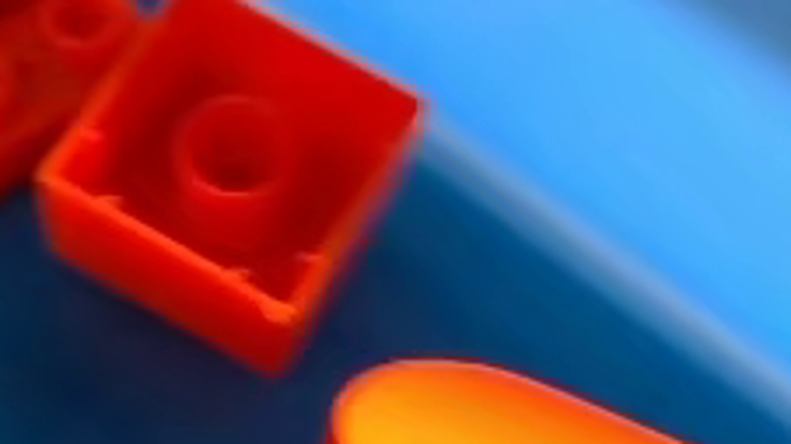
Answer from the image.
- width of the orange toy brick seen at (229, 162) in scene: 0.033 m
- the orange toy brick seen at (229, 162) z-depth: 0.159 m
